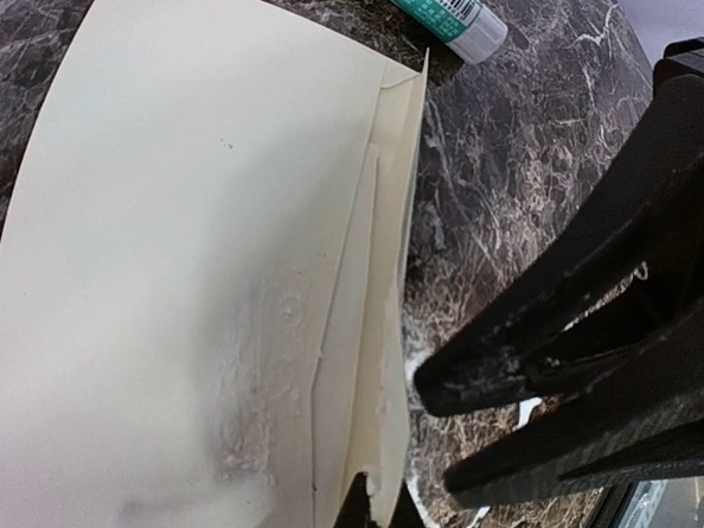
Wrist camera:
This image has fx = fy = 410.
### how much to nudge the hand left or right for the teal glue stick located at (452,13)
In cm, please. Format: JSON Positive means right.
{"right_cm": 2.7}

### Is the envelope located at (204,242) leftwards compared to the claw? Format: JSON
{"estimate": true}

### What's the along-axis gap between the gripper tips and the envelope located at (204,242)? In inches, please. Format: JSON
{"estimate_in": 1.0}

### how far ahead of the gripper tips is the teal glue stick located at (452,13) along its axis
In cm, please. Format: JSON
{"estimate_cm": 9.1}

